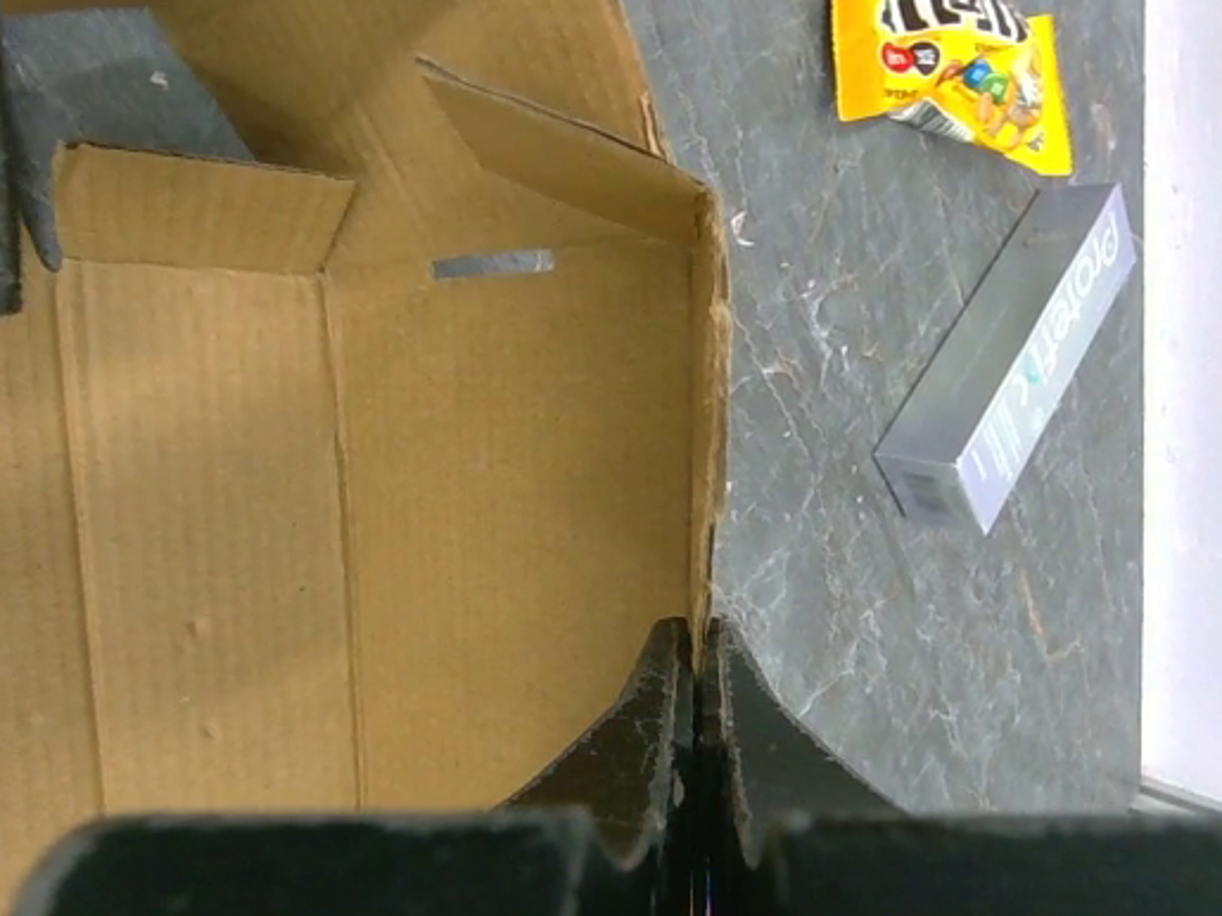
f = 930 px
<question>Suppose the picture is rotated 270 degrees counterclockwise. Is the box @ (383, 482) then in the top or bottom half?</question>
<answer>top</answer>
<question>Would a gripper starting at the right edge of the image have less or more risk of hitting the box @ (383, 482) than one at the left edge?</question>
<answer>less</answer>
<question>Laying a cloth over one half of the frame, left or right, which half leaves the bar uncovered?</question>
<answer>left</answer>
